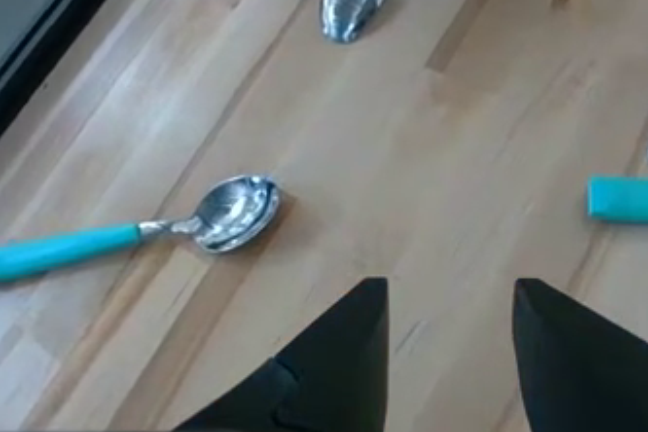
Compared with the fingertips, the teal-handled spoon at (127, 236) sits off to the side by 0.16 m left.
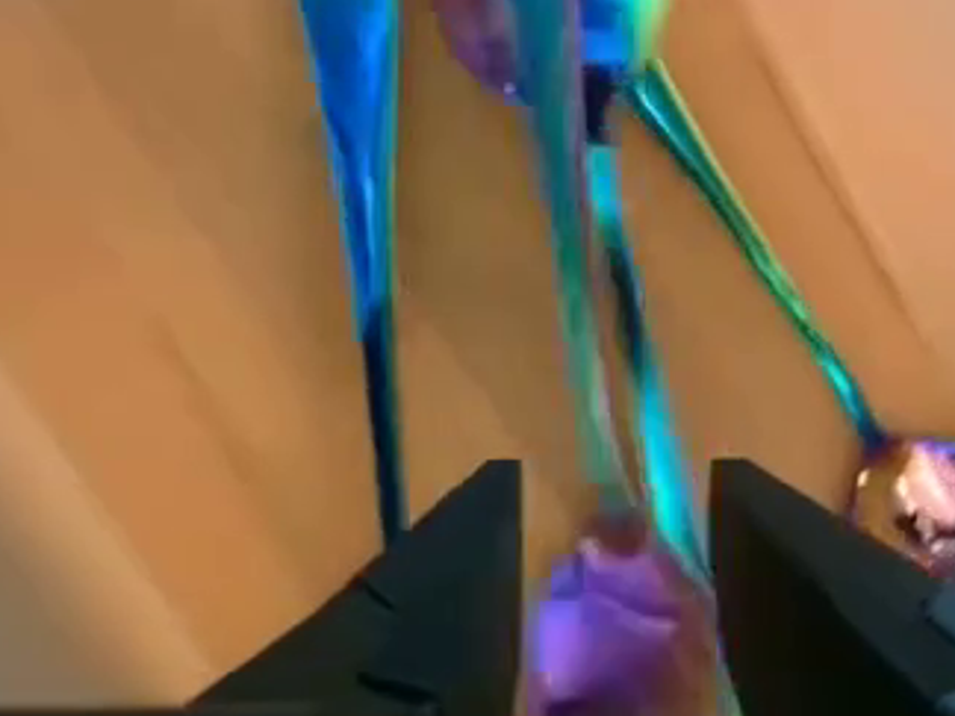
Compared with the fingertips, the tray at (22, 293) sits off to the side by 0.11 m left.
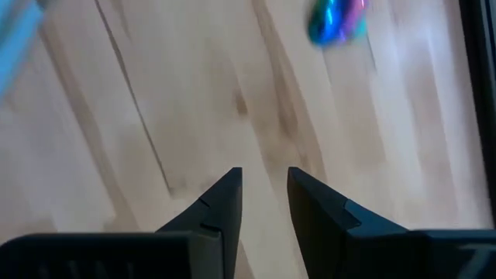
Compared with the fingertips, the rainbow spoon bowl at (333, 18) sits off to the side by 0.07 m right.
